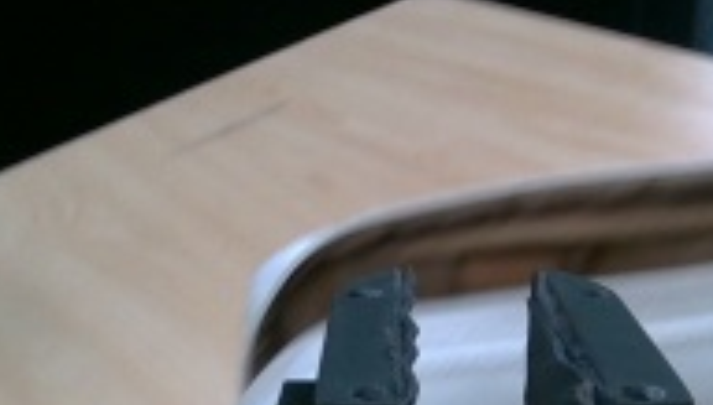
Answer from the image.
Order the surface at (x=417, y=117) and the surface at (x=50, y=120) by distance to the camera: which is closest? The surface at (x=417, y=117) is in front.
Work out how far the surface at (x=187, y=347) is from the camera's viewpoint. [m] 0.343 metres or so.
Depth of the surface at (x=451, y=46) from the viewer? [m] Around 0.574 metres.
